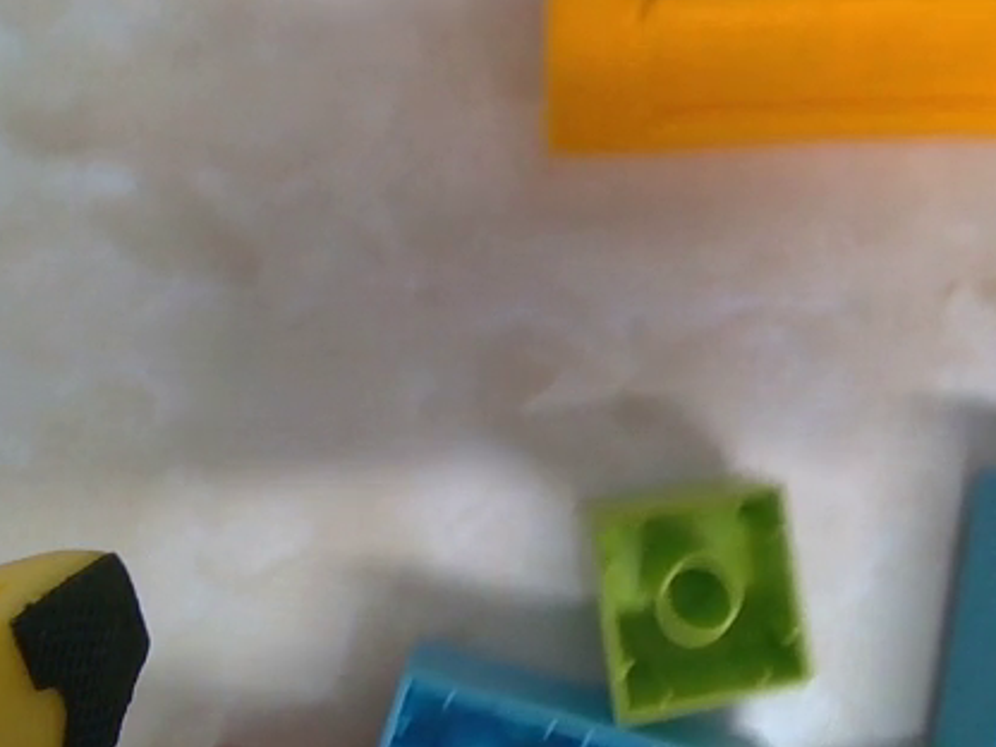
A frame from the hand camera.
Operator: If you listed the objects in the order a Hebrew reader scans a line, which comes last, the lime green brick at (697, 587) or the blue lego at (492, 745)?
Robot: the blue lego
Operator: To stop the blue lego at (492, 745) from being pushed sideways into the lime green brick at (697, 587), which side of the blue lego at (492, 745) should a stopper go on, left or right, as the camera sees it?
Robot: right
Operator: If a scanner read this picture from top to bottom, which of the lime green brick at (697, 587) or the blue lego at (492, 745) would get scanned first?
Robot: the lime green brick
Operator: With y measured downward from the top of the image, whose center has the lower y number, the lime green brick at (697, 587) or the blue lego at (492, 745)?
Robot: the lime green brick
